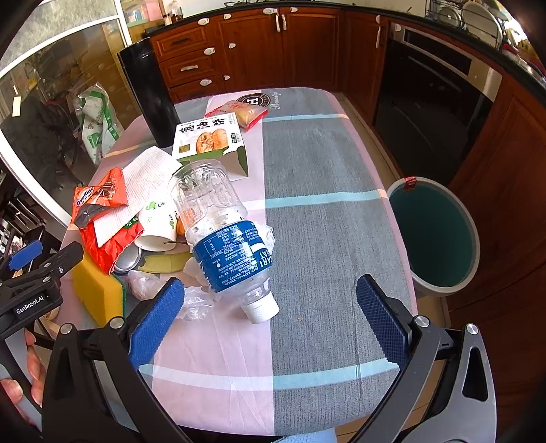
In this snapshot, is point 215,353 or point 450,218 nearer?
point 215,353

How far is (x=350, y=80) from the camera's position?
1.057 meters

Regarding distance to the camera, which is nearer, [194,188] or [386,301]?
[386,301]

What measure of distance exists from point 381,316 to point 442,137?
699 mm

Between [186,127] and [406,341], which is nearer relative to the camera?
[406,341]

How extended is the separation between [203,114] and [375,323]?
0.489m

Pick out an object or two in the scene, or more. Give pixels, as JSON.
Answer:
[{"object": "clear plastic bottle", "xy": [225, 234]}]

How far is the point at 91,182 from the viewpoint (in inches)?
13.63

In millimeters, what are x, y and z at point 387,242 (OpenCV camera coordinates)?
(138, 27, 220)

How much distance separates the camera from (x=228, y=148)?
0.240m

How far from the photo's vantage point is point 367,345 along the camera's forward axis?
16.4 centimetres

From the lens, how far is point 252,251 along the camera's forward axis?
16.9 cm

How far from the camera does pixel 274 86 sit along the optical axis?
4.002ft

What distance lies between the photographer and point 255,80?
3.849 feet

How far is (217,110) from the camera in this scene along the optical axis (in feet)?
1.182

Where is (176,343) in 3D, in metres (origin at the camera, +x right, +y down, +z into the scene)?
(-0.100, 0.132, 0.180)

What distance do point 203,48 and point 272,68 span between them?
471 millimetres

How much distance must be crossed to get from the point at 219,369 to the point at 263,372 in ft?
0.142
